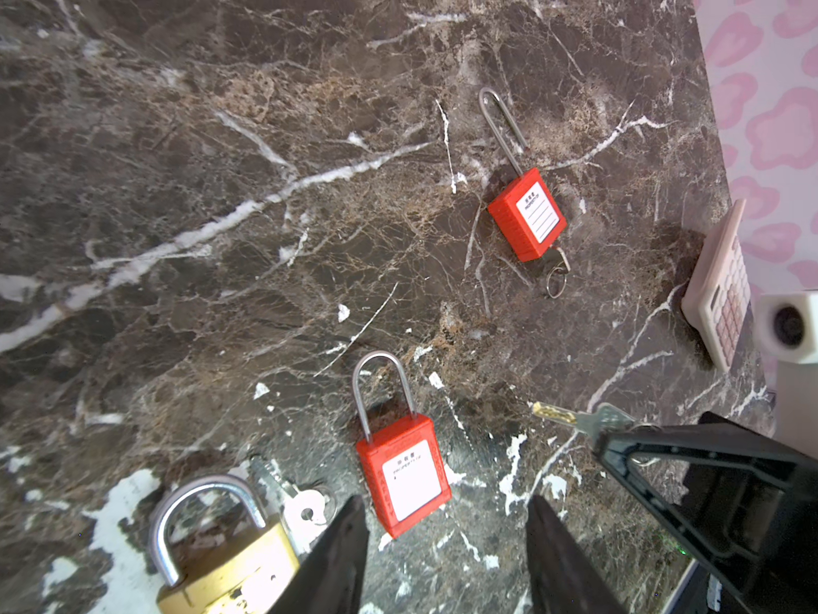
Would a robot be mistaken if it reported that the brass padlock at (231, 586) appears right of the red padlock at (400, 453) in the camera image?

Yes.

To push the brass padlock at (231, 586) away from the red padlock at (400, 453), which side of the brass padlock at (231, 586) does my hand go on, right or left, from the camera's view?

Right.

